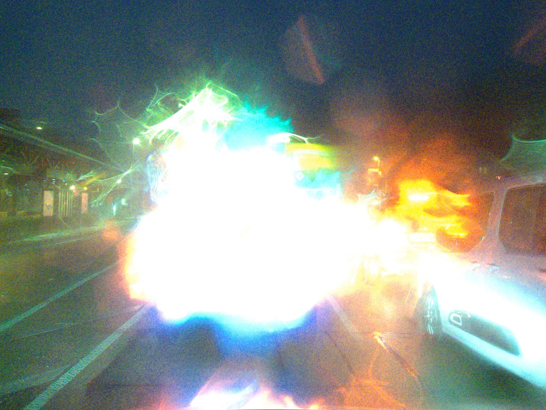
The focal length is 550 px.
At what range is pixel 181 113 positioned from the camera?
76.7 ft

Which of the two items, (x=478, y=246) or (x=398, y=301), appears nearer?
(x=478, y=246)

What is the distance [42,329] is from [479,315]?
4937mm

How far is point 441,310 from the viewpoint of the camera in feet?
19.9

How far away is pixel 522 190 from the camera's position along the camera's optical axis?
14.5 feet

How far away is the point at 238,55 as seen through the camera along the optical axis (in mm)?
5550

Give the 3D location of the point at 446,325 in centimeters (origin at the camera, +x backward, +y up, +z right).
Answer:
(-587, -122, 184)

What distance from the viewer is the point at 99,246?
19.7 metres

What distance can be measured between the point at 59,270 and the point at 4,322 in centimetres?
550

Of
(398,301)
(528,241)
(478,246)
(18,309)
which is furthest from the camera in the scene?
(398,301)

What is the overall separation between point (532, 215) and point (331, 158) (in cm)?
4583

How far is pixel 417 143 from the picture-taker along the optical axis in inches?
1488

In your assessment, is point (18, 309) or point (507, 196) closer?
point (507, 196)

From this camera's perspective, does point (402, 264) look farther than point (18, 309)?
Yes

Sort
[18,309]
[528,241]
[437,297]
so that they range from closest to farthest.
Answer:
[528,241]
[437,297]
[18,309]

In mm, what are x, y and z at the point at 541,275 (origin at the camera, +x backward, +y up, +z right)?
(-3920, -473, 1906)

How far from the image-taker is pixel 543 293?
12.7ft

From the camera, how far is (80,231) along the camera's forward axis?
28.1 m

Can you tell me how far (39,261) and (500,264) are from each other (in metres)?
13.0

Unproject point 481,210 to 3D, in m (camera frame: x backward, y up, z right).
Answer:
(-4.89, -0.05, 1.85)

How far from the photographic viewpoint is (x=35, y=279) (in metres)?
11.0

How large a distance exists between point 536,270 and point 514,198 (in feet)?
2.71

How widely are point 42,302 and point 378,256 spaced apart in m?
5.60
